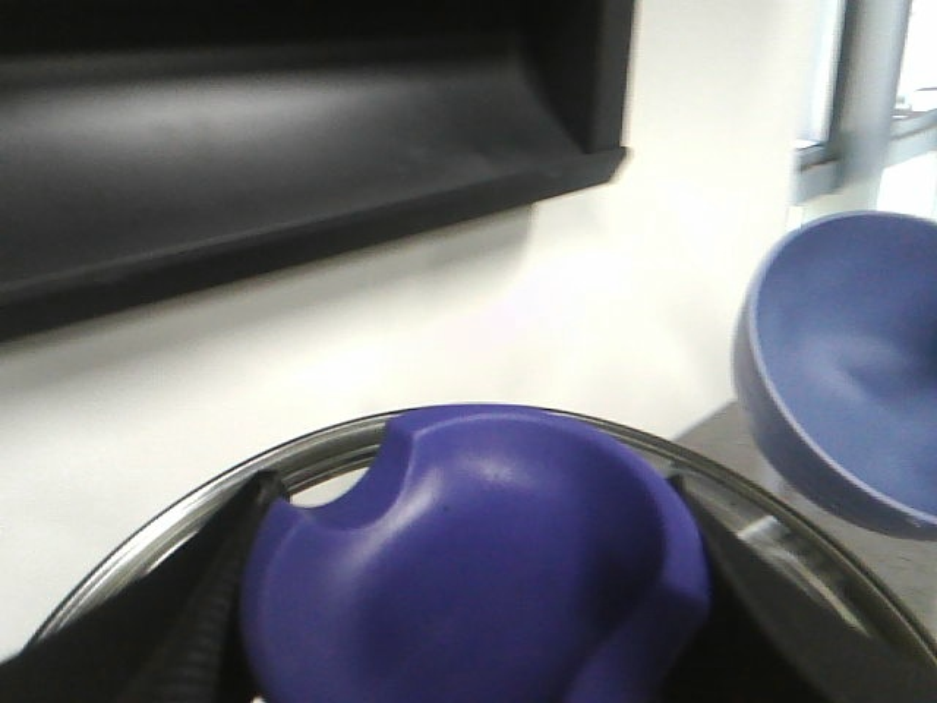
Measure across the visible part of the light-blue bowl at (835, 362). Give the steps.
Actual span ≈ 12.8 cm
Opposite edges: (835, 217), (835, 513)
Span in pixels = 513 - 217 = 296 px
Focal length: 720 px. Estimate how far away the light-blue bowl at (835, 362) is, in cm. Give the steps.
Depth = focal length × actual span / span in pixels = 720 × 12.8 / 296 = 31.1 cm
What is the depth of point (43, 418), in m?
0.335
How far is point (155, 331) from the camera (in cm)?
36.2
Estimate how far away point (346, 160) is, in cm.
37.4
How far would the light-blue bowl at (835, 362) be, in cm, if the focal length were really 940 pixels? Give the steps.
Depth = focal length × actual span / span in pixels = 940 × 12.8 / 296 = 40.6 cm
